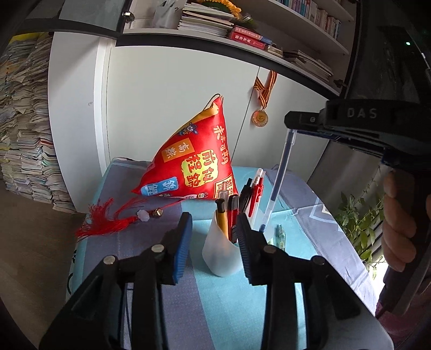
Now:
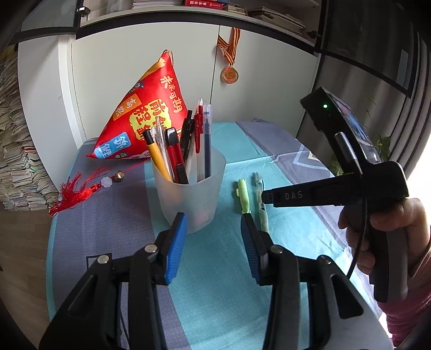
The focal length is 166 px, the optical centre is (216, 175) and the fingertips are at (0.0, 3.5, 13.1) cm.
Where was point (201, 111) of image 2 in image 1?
[260, 183]
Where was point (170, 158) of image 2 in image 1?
[229, 219]
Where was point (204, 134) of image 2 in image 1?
[258, 203]
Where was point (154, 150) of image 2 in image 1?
[223, 217]
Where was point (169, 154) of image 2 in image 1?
[229, 216]
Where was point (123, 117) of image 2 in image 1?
[175, 161]
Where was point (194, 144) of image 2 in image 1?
[248, 209]
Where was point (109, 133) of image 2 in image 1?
[158, 174]
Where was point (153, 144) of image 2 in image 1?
[224, 213]
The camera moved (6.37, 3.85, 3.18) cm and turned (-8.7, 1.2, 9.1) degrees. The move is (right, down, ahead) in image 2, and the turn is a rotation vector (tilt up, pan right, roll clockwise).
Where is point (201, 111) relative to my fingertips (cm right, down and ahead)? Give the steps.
Same point in image 1: (260, 183)
Lens distortion: small
With the camera's turn undone = (260, 183) rotated by (8.7, -1.2, -9.1) degrees = (255, 151)
Disparity in x = 255 - 201 = 54 px
Pixels from centre = 255 - 216 = 39 px
Depth = (focal length * move right - pixels from centre * move ahead) / disparity = (166 * 6.37 - 39 * 3.18) / 54 = (1057.42 - 124.02) / 54 = 933.4 / 54 = 17.3 cm
Right of the camera ≈ -1.6 cm
Down from the camera ≈ -7.1 cm
From the fingertips = (right, down, depth) - fingertips = (-1.6, -7.1, 17.3) - (0.0, 3.5, 13.1) = (-1.6, -10.6, 4.2) cm
Would closing now pinch that exact spot? no
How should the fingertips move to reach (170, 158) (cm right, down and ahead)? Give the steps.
Same point in image 1: (229, 219)
Lens distortion: small
With the camera's turn undone = (229, 219) rotated by (8.7, -1.2, -9.1) degrees = (230, 191)
Disparity in x = 230 - 170 = 60 px
Pixels from centre = 230 - 216 = 14 px
Depth = (focal length * move right - pixels from centre * move ahead) / disparity = (166 * 6.37 - 14 * 3.18) / 60 = (1057.42 - 44.52) / 60 = 1012.9 / 60 = 16.9 cm
Right of the camera ≈ -4.8 cm
Down from the camera ≈ -1.9 cm
From the fingertips = (right, down, depth) - fingertips = (-4.8, -1.9, 16.9) - (0.0, 3.5, 13.1) = (-4.8, -5.4, 3.8) cm
Would closing now pinch that exact spot? no
